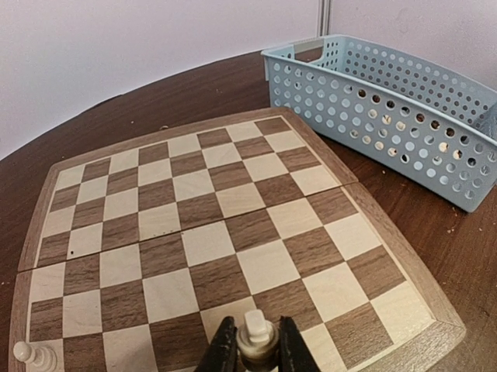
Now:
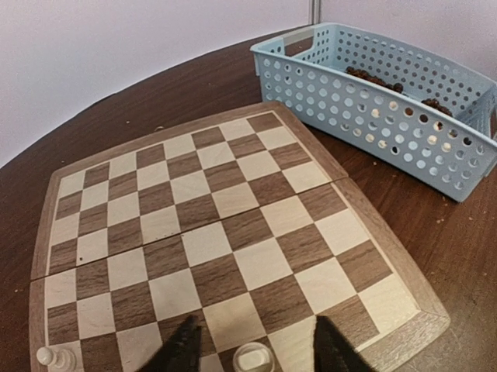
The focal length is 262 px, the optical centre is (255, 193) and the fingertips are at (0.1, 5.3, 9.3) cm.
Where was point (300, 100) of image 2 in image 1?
[309, 106]
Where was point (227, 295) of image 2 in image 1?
[228, 299]
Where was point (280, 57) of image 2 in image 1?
[291, 61]
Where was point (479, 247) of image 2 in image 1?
[490, 258]
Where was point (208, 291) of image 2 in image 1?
[207, 293]
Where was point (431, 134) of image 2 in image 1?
[442, 141]
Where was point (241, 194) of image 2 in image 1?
[247, 194]
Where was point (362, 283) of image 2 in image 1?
[374, 290]
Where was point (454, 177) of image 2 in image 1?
[465, 186]
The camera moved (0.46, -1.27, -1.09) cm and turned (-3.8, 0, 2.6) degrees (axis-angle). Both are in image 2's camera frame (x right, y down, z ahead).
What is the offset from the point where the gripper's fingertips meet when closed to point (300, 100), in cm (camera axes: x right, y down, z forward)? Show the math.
Same point in image 1: (309, 106)
Lens distortion: small
Without the rotation = (309, 106) rotated by (3.8, 0, -2.6) degrees = (306, 84)
Shift in y = 84 - 100 = -16 px
Pixels from centre = 84 - 193 = -109 px
Depth = (focal length · move down - pixels from centre · move ahead) / shift = (262 · (-1.27) - (-109) · (-1.09)) / (-16) = (-332.74 - 118.81) / (-16) = -451.55 / (-16) = 28.2 cm
Right of the camera ≈ 5.1 cm
Down from the camera ≈ -10.6 cm
From the fingertips = (right, down, depth) - fingertips = (5.1, -10.6, 28.2) - (0.1, 5.3, 9.3) = (5.0, -15.9, 18.9) cm
Between the fingers? no
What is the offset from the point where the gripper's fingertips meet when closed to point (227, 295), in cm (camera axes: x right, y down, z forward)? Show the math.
Same point in image 1: (228, 299)
Lens distortion: small
Without the rotation = (228, 299) rotated by (3.8, 0, -2.6) degrees = (233, 280)
Shift in y = 280 - 295 = -15 px
Pixels from centre = 280 - 193 = 87 px
Depth = (focal length · move down - pixels from centre · move ahead) / shift = (262 · (-1.27) - 87 · (-1.09)) / (-15) = (-332.74 - (-94.83)) / (-15) = -237.91 / (-15) = 15.9 cm
Right of the camera ≈ -1.8 cm
Down from the camera ≈ 6.6 cm
From the fingertips = (right, down, depth) - fingertips = (-1.8, 6.6, 15.9) - (0.1, 5.3, 9.3) = (-1.9, 1.3, 6.6) cm
Between the fingers? no
